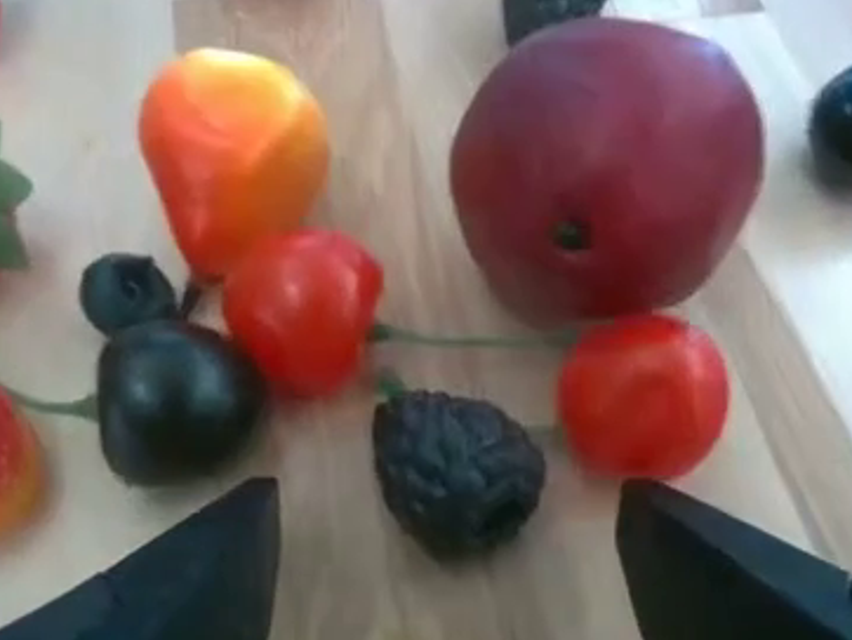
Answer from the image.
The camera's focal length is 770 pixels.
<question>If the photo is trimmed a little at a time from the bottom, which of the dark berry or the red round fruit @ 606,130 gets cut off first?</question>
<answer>the dark berry</answer>
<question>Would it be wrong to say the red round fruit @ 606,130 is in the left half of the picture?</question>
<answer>yes</answer>
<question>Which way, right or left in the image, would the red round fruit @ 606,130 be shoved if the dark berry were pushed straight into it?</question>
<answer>right</answer>
